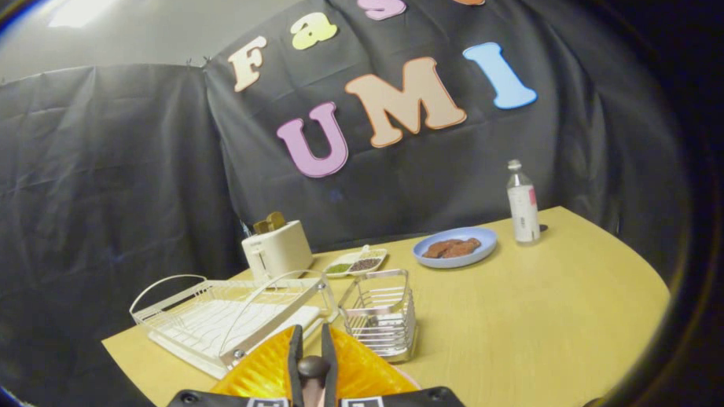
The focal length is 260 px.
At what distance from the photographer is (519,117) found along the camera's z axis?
27.07 inches

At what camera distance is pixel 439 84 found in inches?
31.01

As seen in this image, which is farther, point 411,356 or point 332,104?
point 332,104

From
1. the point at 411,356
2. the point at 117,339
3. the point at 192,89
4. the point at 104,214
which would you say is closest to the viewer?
the point at 411,356

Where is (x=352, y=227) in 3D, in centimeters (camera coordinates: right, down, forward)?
(-3.7, 10.9, 102.6)

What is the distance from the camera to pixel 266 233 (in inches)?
25.48

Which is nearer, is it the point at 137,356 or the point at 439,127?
the point at 137,356

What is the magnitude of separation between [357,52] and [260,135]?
620 mm

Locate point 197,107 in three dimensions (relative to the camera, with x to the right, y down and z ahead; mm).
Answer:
(-813, -611, 1054)

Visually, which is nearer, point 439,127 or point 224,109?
point 439,127

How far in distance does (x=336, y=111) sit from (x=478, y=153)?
554 mm

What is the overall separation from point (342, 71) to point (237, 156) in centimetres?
65.7

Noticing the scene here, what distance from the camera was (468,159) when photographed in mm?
805

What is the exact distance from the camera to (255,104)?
1.07 meters

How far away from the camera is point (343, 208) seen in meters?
1.03

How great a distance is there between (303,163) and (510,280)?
919mm

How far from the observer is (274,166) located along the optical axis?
1112 millimetres

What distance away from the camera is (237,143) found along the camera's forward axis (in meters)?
1.10

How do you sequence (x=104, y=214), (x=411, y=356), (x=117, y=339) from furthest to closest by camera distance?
(x=104, y=214), (x=117, y=339), (x=411, y=356)

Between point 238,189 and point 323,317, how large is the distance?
3.153ft

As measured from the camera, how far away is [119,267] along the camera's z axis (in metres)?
0.60

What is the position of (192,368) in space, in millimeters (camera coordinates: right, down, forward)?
(-251, 290, 251)

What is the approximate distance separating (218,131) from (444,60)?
3.635 ft
